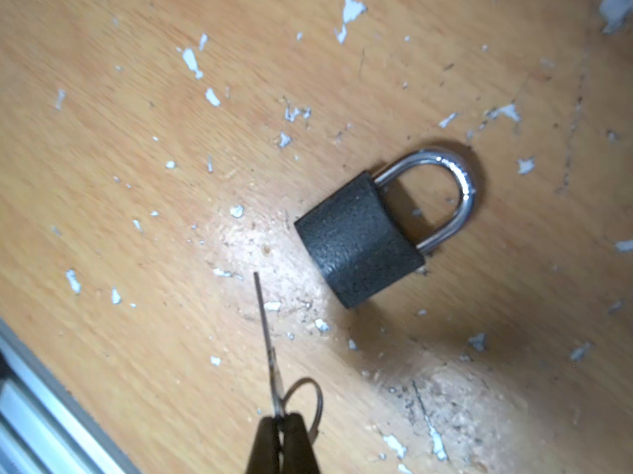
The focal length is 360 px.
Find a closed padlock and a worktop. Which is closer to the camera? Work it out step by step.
Closed padlock: pixel (360, 247), depth ≈ 10.8 cm
Worktop: pixel (35, 109), depth ≈ 16.3 cm
Depths: 10.8 < 16.3
Closer to the camera: closed padlock
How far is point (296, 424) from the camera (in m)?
0.087
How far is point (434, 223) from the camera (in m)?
0.111
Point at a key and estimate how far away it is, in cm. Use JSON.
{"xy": [271, 368], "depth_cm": 13.8}
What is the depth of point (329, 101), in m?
0.117
